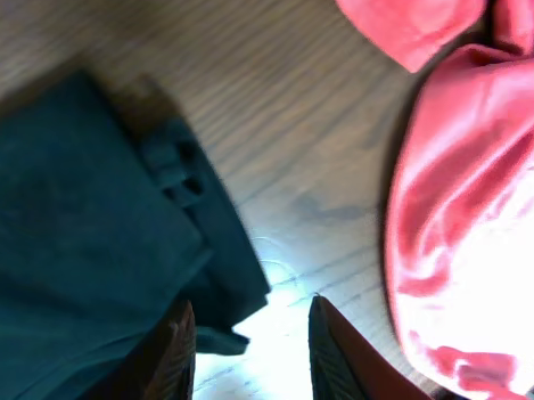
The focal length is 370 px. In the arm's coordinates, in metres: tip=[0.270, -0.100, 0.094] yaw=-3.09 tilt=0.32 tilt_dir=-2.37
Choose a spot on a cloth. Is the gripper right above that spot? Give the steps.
Cloth: pixel (66, 228)
Where the gripper would land: (201, 218)
Gap right in the image ~ -0.066 m
Gap up in the image ~ -0.001 m
Image right, in the arm's axes = (cos(yaw), sin(yaw)) = (cos(-3.09), sin(-3.09)) = (-0.999, -0.052)
Image up, in the arm's axes = (-sin(yaw), cos(yaw)) = (0.052, -0.999)
Move = gap right * image right + gap up * image up = -0.066 * (-0.999, -0.052) + (-0.001) * (0.052, -0.999) = (0.066, 0.004) m
Target = tip + move = (0.270, -0.100) + (0.066, 0.004) = (0.336, -0.096) m
Distance to move = sqrt(0.066**2 + 0.004**2) = 0.066 m
Lined up (within 0.02 m)? 0.066 >= 0.02, so no
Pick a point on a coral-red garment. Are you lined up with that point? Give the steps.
Coral-red garment: pixel (501, 253)
Where the gripper would land: (201, 218)
Gap right in the image ~ 0.202 m
Gap up in the image ~ -0.038 m
Image right, in the arm's axes = (cos(yaw), sin(yaw)) = (cos(-3.09), sin(-3.09)) = (-0.999, -0.052)
Image up, in the arm's axes = (-sin(yaw), cos(yaw)) = (0.052, -0.999)
Move = gap right * image right + gap up * image up = 0.202 * (-0.999, -0.052) + (-0.038) * (0.052, -0.999) = (-0.204, 0.027) m
Target = tip + move = (0.270, -0.100) + (-0.204, 0.027) = (0.066, -0.073) m
Distance to move = sqrt((-0.204)**2 + 0.027**2) = 0.206 m
Lined up (within 0.02 m)? 0.206 >= 0.02, so no
